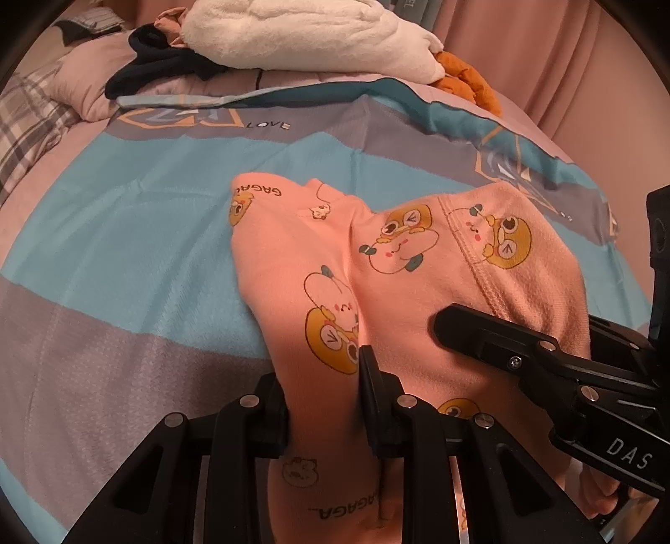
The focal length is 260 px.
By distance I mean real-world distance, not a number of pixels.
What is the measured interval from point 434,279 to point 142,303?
17.1 centimetres

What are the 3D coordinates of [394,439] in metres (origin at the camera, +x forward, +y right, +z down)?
(0.066, 0.018, 0.045)

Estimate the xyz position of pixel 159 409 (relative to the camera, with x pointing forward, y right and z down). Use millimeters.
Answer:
(102, -93, 65)

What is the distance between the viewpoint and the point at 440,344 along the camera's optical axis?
0.103 m

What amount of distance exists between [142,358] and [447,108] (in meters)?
0.510

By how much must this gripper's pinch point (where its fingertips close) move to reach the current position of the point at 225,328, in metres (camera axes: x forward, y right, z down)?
(0.007, -0.062, -0.011)

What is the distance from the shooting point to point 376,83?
0.311 m

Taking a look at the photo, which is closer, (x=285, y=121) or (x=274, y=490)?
(x=274, y=490)

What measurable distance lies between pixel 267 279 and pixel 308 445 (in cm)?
6.2

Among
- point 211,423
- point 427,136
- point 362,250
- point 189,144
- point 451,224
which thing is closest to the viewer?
point 211,423

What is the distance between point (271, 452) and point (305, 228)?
0.335 feet

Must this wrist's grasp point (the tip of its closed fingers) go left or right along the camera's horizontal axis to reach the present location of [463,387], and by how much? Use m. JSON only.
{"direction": "right", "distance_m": 0.056}

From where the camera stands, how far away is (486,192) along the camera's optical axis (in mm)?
116

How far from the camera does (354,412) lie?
0.284 feet

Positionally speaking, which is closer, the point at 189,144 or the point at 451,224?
the point at 451,224

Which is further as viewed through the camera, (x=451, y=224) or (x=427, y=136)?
(x=427, y=136)

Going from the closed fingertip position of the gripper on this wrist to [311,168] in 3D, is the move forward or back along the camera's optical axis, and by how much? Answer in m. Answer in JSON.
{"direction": "forward", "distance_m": 0.102}

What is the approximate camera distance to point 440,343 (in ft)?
0.339

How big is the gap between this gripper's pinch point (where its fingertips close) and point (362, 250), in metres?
0.057

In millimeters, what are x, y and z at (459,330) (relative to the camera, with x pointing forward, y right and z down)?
(93, 50, 17)

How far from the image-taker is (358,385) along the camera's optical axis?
0.306ft

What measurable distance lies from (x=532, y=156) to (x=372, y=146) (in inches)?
15.05

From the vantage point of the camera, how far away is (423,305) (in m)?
0.110

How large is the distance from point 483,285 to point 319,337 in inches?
2.85

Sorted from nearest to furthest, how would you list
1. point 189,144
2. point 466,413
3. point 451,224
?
point 466,413 → point 451,224 → point 189,144

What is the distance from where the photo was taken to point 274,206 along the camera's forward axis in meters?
0.124

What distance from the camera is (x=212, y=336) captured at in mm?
133
